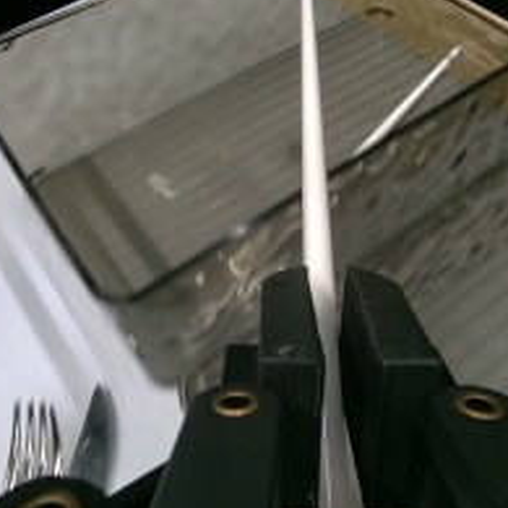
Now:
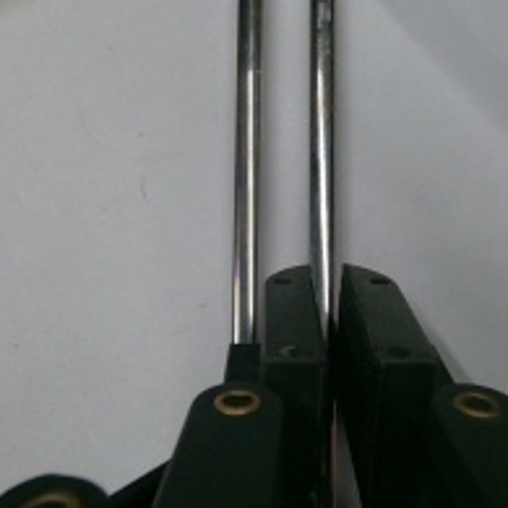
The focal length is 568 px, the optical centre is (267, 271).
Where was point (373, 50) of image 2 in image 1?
out of view
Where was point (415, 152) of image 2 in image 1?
out of view
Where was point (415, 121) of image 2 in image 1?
out of view
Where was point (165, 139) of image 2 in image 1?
out of view
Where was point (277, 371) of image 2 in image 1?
on the gripper
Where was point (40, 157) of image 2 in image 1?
out of view
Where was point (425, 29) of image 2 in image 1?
out of view
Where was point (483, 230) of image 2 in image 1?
out of view
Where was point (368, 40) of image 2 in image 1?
out of view
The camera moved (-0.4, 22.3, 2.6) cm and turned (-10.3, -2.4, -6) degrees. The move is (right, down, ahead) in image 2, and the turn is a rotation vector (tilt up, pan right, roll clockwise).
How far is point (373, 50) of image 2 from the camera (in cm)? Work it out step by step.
Same point in image 1: out of view, so can't triangulate
Depth ≈ 14.1 cm
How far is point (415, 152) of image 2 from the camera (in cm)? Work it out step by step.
Same point in image 1: out of view, so can't triangulate
Depth ≈ 12.8 cm
